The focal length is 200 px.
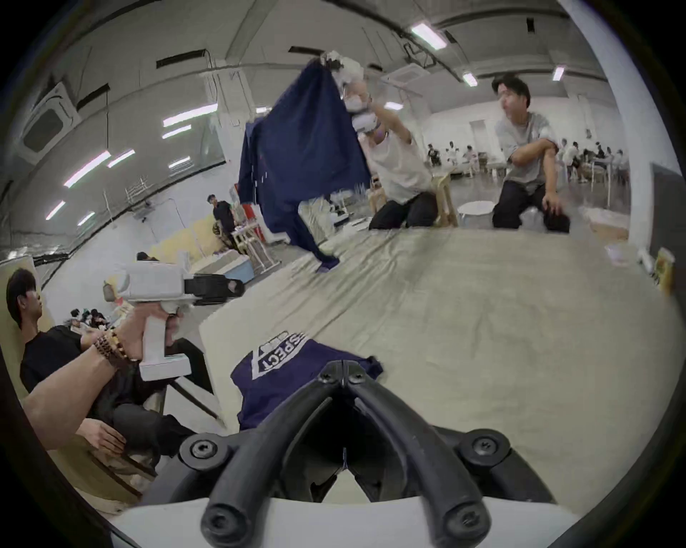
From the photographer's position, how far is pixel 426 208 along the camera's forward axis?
3.647 feet

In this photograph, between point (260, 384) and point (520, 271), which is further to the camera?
point (520, 271)

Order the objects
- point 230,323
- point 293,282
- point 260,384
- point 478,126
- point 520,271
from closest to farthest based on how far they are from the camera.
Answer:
point 260,384
point 520,271
point 230,323
point 293,282
point 478,126

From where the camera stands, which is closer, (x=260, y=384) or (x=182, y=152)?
(x=260, y=384)

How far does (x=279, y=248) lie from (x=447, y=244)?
3664 mm

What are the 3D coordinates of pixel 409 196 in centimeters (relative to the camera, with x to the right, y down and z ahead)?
(43.8, -52.2, 124.0)

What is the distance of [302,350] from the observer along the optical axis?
492mm

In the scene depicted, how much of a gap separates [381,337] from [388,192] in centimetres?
114.9

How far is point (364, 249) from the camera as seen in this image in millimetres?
1007

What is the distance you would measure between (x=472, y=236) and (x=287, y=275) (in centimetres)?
92.2

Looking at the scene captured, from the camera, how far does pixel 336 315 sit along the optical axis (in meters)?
0.601

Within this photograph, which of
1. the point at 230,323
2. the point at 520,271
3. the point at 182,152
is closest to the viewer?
the point at 520,271

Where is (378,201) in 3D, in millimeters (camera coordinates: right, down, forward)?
(262, -543, 1430)

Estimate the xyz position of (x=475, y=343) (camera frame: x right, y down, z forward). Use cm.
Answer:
(27.1, 14.0, 34.6)

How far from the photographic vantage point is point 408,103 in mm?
5712

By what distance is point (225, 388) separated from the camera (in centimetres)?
44.3

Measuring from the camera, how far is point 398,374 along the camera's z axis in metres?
0.360

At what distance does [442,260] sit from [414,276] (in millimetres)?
134

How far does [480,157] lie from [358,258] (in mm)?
7523

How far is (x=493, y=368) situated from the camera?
281mm

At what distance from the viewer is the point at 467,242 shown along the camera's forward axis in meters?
0.734

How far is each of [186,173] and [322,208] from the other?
160.23 inches

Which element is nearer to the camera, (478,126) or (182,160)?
(182,160)
